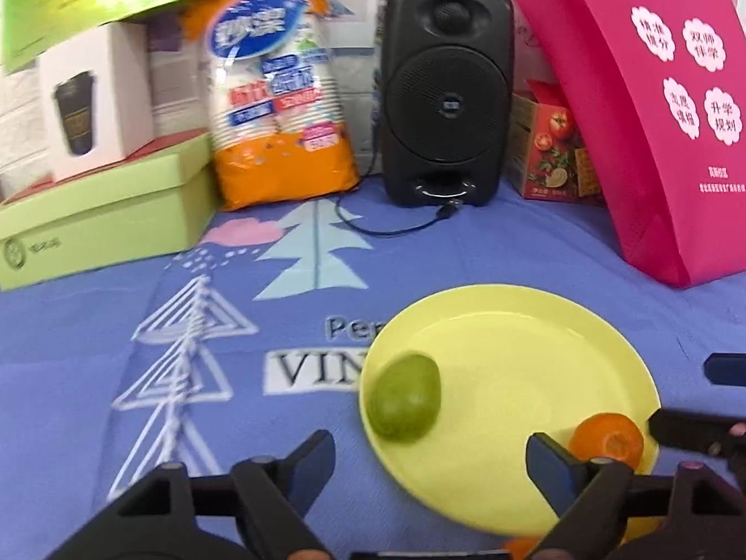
Prompt: If the centre marker had to be moved to sit on the yellow plate at (526, 361), should the marker go right or left?
Response: right

Prompt: Plotting raw top-origin pixel (x, y) centers on a standard y-up chart, which point sits nearer the chart's top, the black speaker or the green mango?
Response: the green mango

